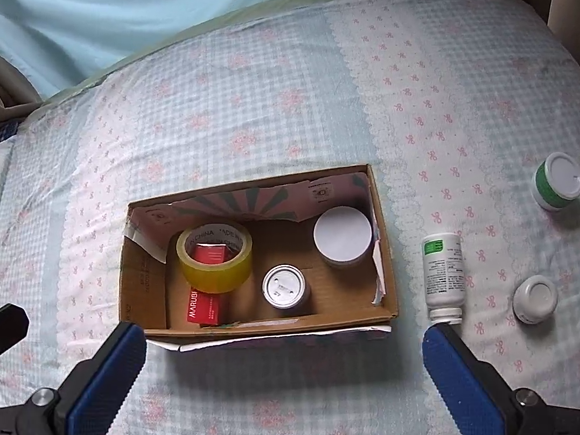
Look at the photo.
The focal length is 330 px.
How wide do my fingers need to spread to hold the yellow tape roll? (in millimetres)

87 mm

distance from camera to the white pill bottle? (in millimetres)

347 mm

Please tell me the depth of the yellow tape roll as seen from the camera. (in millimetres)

380 mm

